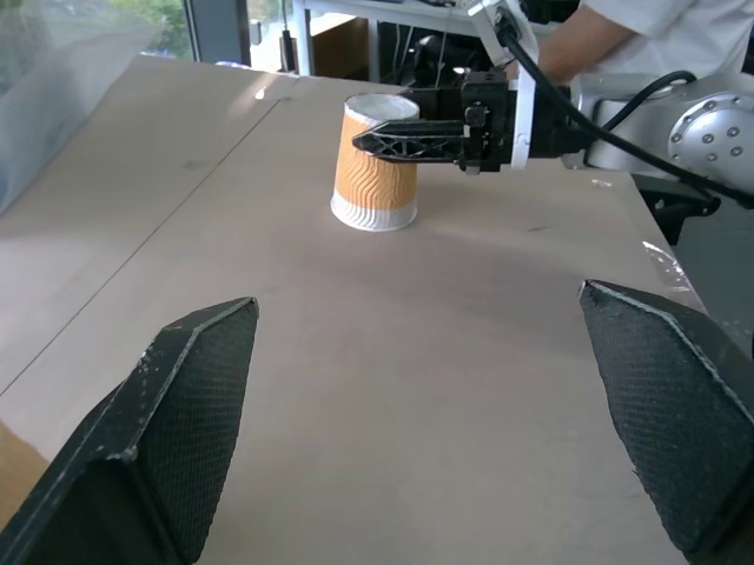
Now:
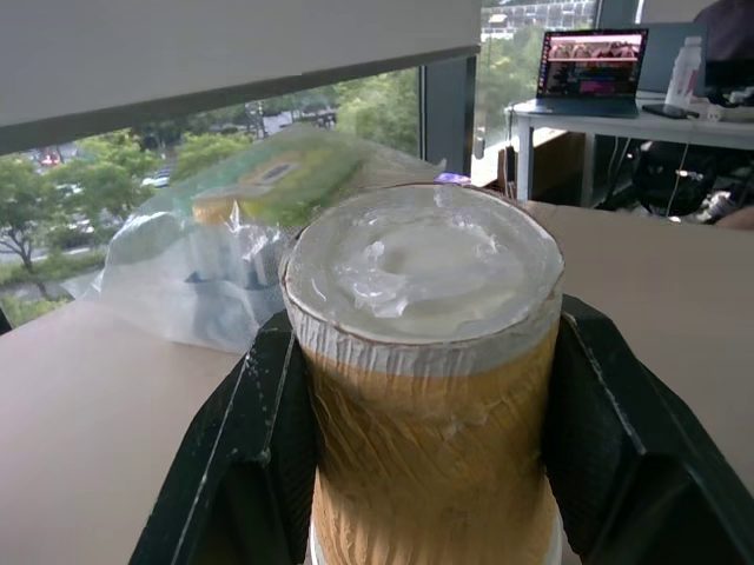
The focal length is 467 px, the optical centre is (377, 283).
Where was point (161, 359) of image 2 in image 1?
out of view
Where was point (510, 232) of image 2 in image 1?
moved
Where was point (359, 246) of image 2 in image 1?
moved
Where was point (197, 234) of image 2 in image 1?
out of view
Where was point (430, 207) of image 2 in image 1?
moved
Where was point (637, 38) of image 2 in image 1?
out of view
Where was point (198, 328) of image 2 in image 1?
out of view
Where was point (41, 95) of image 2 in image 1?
out of view
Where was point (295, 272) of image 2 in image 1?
moved
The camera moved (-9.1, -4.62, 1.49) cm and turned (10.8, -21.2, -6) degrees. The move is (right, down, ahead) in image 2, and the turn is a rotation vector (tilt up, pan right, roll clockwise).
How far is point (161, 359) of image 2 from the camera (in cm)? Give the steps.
Match in image 1: out of view, so can't triangulate
Depth by eye ~ 38.7 cm
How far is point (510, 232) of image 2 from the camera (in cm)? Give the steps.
Match in image 1: it moved, so can't triangulate
Depth by eye ~ 8.3 cm
